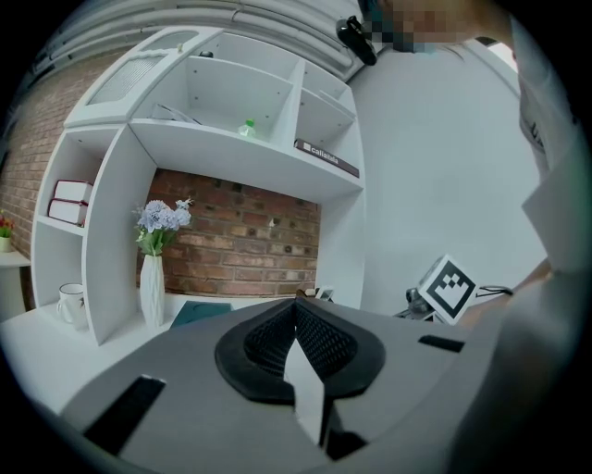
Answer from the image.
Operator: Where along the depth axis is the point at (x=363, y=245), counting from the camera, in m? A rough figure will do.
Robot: about 0.42 m
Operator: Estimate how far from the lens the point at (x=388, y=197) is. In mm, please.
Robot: about 367 mm
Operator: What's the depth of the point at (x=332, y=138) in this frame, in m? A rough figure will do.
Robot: about 0.59 m
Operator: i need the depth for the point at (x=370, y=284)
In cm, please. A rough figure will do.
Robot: about 38 cm
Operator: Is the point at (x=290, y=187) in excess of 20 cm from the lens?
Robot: yes
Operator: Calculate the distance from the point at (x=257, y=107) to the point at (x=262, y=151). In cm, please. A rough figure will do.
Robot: about 35 cm
